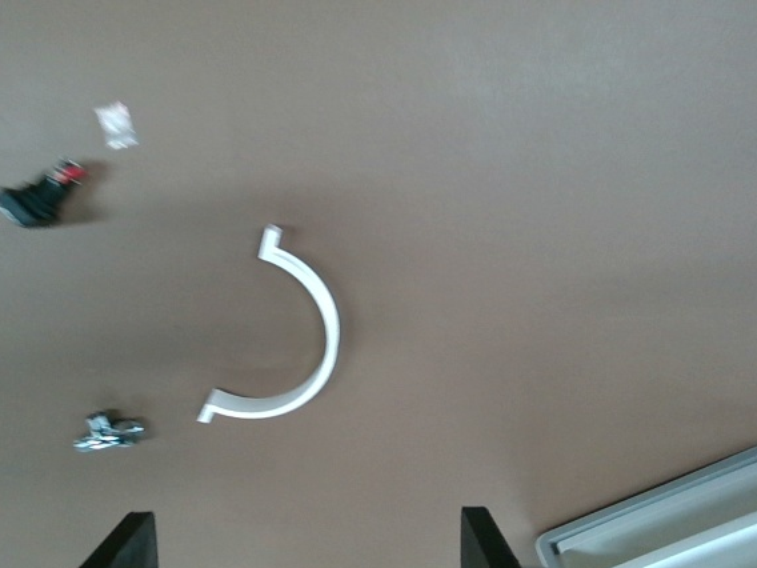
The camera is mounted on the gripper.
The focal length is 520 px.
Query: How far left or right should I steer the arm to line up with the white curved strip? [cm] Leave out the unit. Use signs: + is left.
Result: 10.3
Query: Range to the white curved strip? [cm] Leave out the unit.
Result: 48.4
